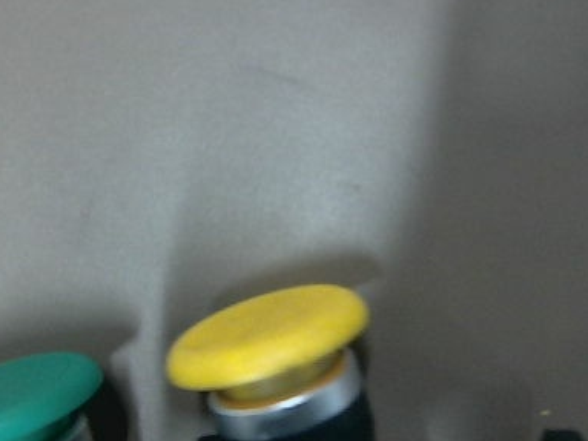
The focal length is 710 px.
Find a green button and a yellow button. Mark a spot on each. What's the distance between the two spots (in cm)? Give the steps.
Green button: at (3, 411), depth ≈ 13.1 cm
Yellow button: at (280, 331), depth ≈ 12.5 cm
Offset across the image ≈ 5.4 cm
Depth offset = 13.1 - 12.5 = 0.6 cm
Straight-line distance = √(offset across the image² + depth offset²) = √(5.4² + 0.6²) = 5.4 cm
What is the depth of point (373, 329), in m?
0.154
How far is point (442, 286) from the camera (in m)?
0.151
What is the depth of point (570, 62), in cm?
14.1
